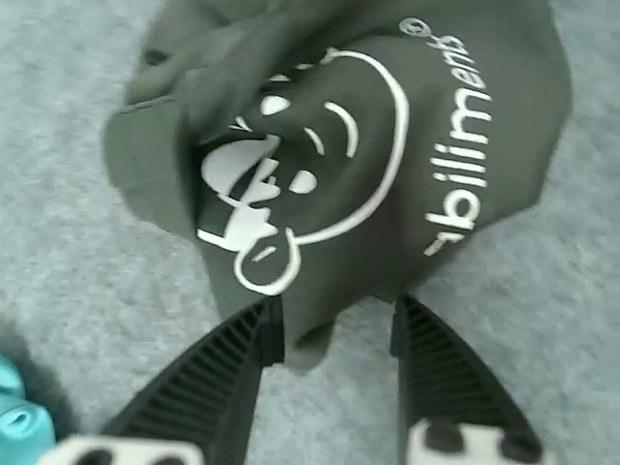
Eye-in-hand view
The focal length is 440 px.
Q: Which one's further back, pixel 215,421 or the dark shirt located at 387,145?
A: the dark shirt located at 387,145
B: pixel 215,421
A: A
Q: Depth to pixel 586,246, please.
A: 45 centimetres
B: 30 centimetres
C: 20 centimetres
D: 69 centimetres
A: C
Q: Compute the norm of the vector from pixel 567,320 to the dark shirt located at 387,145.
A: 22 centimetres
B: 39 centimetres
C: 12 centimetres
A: C
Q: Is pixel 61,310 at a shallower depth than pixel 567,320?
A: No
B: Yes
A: A
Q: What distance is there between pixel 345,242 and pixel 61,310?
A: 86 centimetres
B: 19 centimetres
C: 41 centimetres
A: B
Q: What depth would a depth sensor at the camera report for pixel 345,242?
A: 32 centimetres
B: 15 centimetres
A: B
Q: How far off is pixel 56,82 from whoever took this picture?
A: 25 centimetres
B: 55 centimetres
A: A
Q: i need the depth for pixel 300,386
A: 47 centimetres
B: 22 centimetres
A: B
